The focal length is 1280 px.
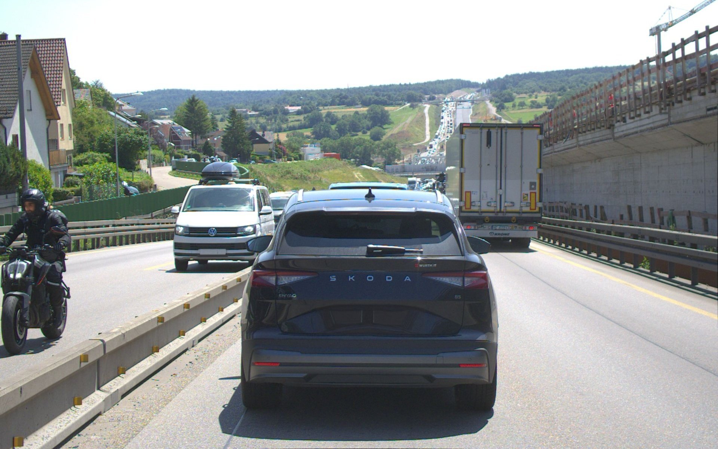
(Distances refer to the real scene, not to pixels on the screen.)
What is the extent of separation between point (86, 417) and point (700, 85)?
97.6 ft

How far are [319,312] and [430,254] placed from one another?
0.81m

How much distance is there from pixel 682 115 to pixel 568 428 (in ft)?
102

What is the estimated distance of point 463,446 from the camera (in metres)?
8.09

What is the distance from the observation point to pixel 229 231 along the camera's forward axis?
2852cm

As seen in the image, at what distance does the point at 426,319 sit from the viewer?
8.22m

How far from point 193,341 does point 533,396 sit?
13.8 ft

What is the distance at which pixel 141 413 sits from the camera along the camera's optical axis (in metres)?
9.25

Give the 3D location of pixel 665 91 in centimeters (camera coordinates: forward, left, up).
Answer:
(4012, -966, 400)

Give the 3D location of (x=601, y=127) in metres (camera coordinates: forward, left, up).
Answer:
(52.79, -10.10, 3.80)

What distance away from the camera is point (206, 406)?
9689 mm

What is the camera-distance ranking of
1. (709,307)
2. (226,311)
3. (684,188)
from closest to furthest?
(226,311), (709,307), (684,188)

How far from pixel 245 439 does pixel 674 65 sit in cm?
3162

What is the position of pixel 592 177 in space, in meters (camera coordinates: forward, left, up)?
(65.33, -12.02, 2.15)

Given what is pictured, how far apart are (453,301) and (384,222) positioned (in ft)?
2.28

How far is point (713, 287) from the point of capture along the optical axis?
2338 cm

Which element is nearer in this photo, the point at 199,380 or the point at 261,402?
the point at 261,402

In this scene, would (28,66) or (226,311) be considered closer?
(226,311)

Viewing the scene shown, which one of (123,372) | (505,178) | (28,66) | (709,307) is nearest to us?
(123,372)

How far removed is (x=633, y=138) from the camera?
153ft

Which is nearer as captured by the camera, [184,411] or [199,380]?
[184,411]

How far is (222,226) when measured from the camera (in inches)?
1130

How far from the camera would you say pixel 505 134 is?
39.6m
